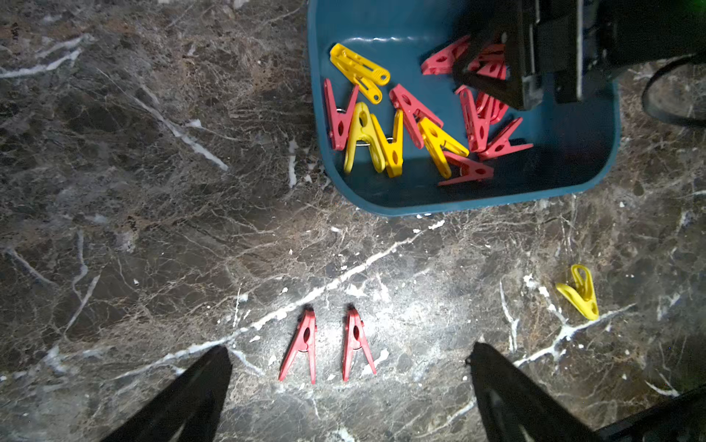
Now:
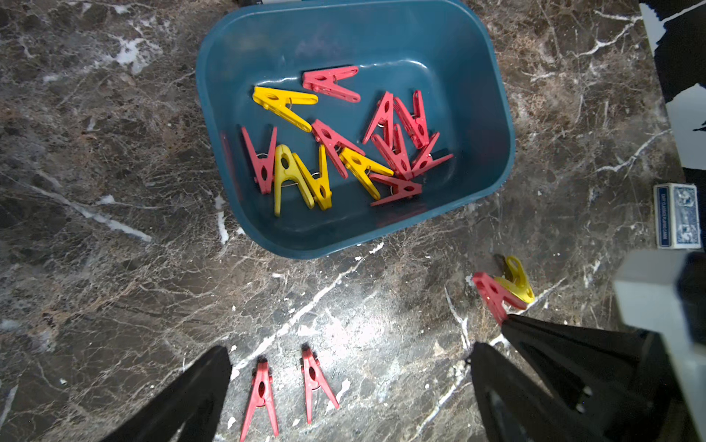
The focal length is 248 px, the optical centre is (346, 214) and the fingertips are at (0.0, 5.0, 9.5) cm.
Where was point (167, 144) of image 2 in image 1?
[254, 81]
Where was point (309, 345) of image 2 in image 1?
[355, 306]
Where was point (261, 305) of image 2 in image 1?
[317, 255]
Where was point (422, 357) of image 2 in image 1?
[465, 347]
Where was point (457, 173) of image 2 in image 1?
[536, 166]
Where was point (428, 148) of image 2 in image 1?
[507, 133]
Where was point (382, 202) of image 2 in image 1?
[450, 183]
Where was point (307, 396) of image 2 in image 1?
[347, 355]
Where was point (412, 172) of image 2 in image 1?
[486, 154]
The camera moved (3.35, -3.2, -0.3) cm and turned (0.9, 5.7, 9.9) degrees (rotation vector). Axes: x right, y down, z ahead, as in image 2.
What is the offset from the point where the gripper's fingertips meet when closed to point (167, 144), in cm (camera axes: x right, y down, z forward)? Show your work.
Same point in image 1: (254, 81)
Lens distortion: small, but non-square pixels can throw off triangulation
Estimated depth ≈ 20.6 cm
Right of the camera ≈ -14.9 cm
Down from the camera ≈ -5.4 cm
Offset = (right, down, depth) - fingertips = (-14.9, -5.4, 20.6) - (0.0, 5.0, 9.5) = (-14.9, -10.4, 11.1) cm
Between the fingers? no
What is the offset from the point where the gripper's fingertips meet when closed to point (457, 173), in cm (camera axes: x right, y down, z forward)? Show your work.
Same point in image 1: (536, 166)
Lens distortion: small
With the camera's turn undone = (536, 166) rotated by (-0.9, -5.7, -9.9) degrees = (489, 145)
Parallax in x = 489 - 457 = 32 px
Pixels from centre = 489 - 346 = 143 px
Depth = (focal length · move right - pixels from centre · move ahead) / parallax = (248 · 3.35 - 143 · (-0.3)) / 32 = (830.8 - (-42.9)) / 32 = 873.7 / 32 = 27.3 cm
Right of the camera ≈ 12.3 cm
Down from the camera ≈ -4.3 cm
Offset = (right, down, depth) - fingertips = (12.3, -4.3, 27.3) - (0.0, 5.0, 9.5) = (12.3, -9.3, 17.8) cm
Between the fingers? no
